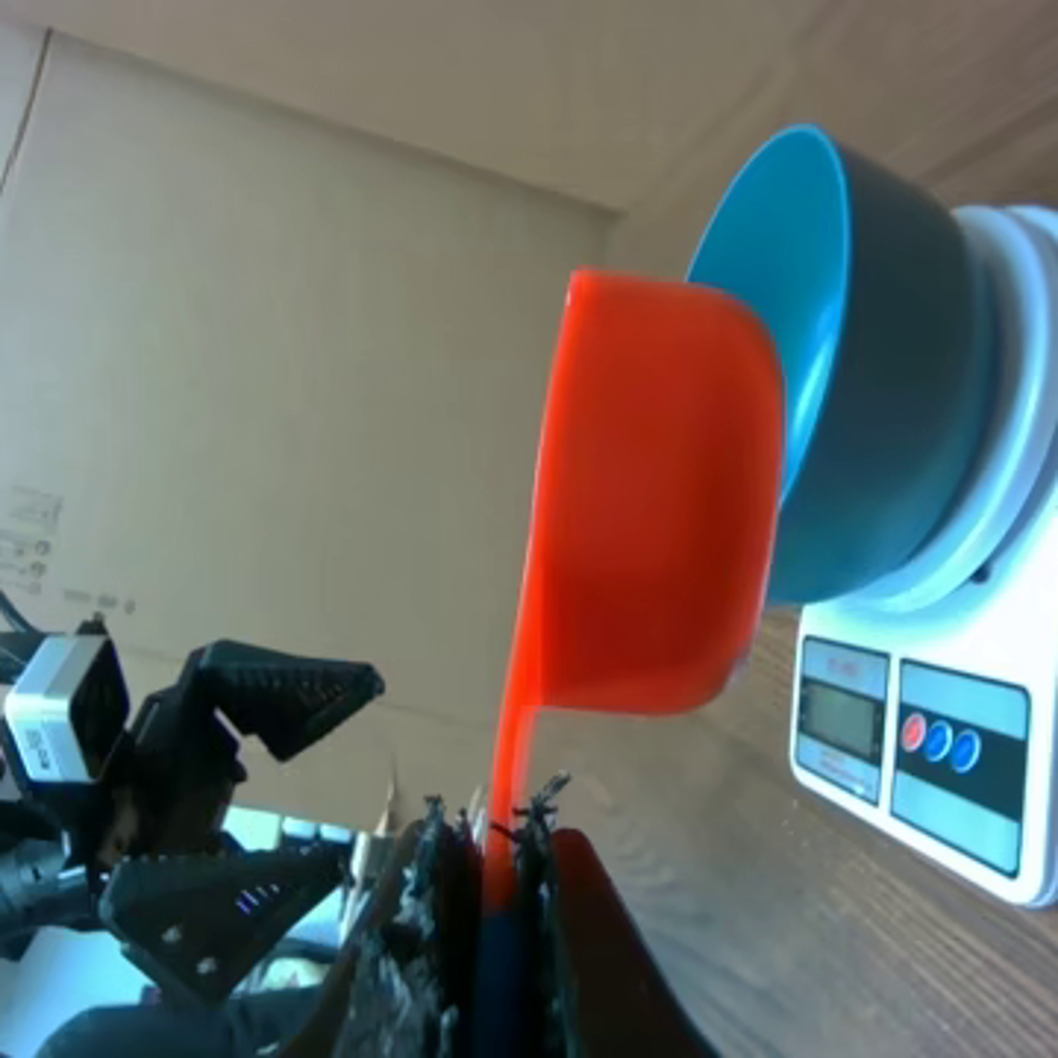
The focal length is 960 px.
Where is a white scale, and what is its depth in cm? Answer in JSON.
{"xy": [950, 656], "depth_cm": 30.7}
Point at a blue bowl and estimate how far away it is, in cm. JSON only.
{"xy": [883, 339], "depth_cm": 25.7}
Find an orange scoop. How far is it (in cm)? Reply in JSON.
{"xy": [662, 424], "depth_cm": 10.3}
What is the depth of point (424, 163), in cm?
104.8
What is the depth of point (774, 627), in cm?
48.3
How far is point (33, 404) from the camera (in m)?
1.040
